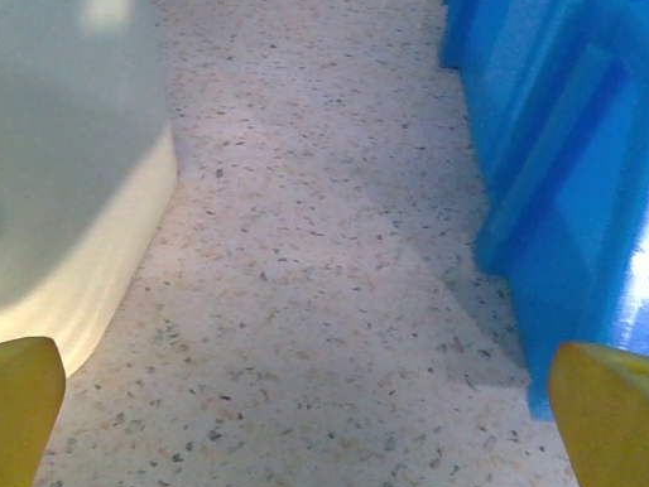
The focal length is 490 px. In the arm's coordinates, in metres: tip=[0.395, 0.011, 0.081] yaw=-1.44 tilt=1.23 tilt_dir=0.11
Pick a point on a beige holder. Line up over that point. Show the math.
Beige holder: at (6, 138)
Going straight down, the gripper lands at: (292, 467)
Offset right in the image ≈ -0.065 m
Offset up in the image ≈ 0.040 m
Image right, in the arm's axes = (cos(yaw), sin(yaw)) = (cos(-1.44), sin(-1.44)) = (0.130, -0.991)
Image up, in the arm's axes = (-sin(yaw), cos(yaw)) = (0.991, 0.130)
Move = offset right × image right + offset up × image up = -0.065 × (0.130, -0.991) + 0.040 × (0.991, 0.130) = (0.031, 0.070) m
Goal = tip + move = (0.395, 0.011) + (0.031, 0.070) = (0.426, 0.081) m
Distance to move = √(0.031² + 0.070²) = 0.077 m
Lined up to begin with (within 0.02 m)? 0.077 ≥ 0.02, so no
